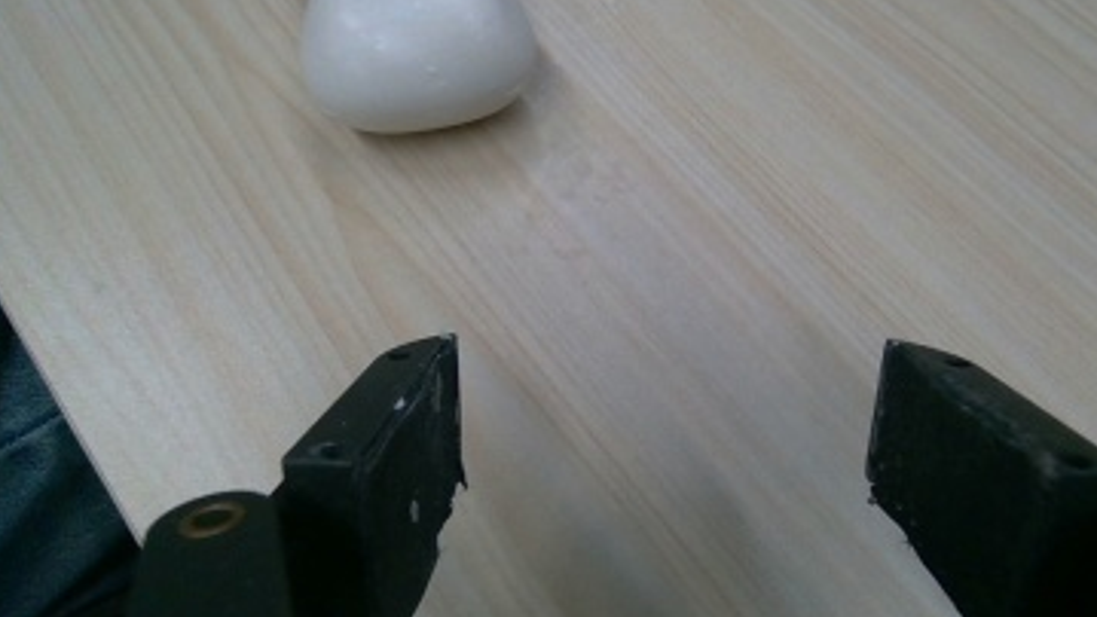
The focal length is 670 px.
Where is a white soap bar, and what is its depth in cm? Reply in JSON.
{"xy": [420, 50], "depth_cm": 13.7}
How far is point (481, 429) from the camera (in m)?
0.137
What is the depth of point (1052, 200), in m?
0.170
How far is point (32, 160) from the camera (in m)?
0.151
